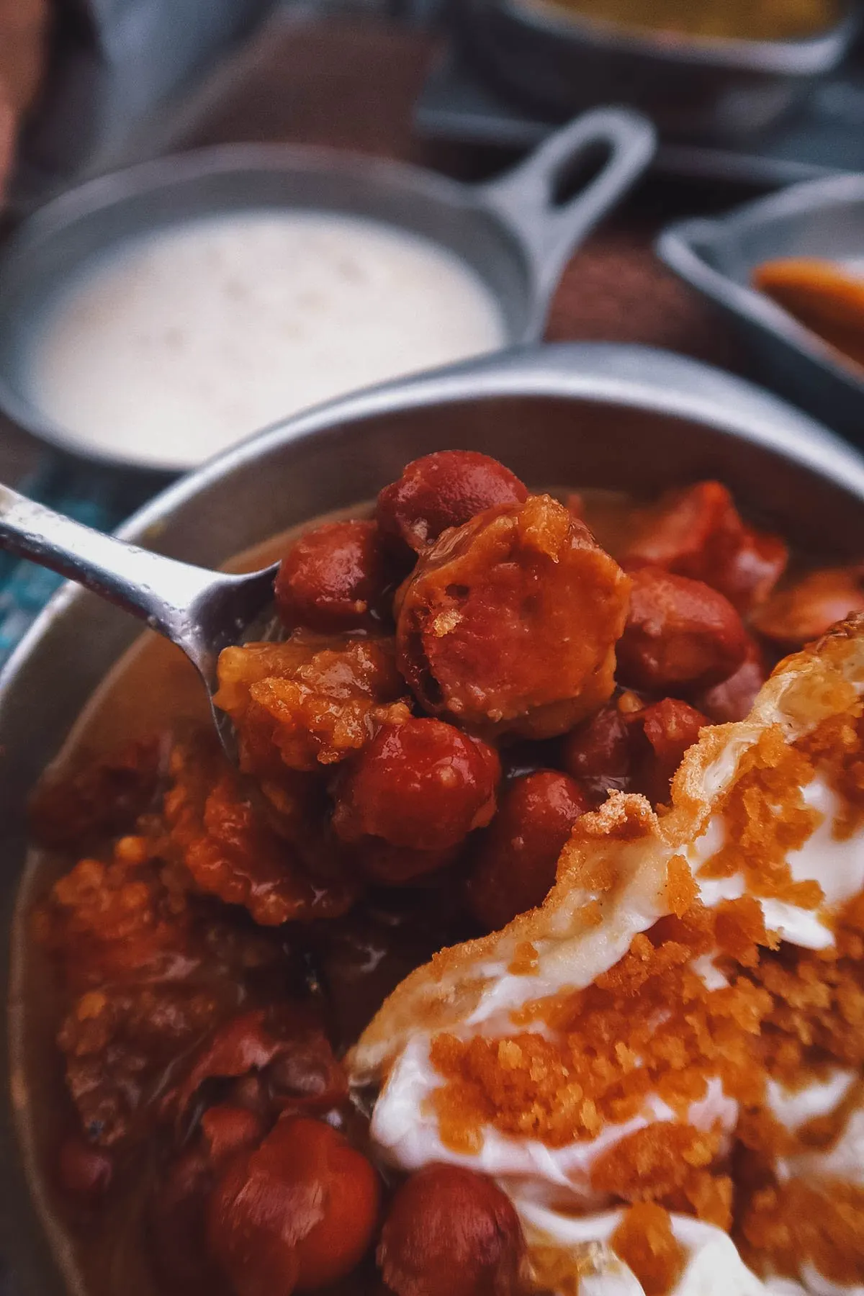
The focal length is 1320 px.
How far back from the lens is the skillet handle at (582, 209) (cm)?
24.6
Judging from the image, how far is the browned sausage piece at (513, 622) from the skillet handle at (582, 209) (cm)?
12.5
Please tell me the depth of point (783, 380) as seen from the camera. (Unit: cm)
23.6
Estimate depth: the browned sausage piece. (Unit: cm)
15.1
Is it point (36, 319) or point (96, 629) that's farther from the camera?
point (36, 319)
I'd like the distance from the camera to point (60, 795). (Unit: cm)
17.3
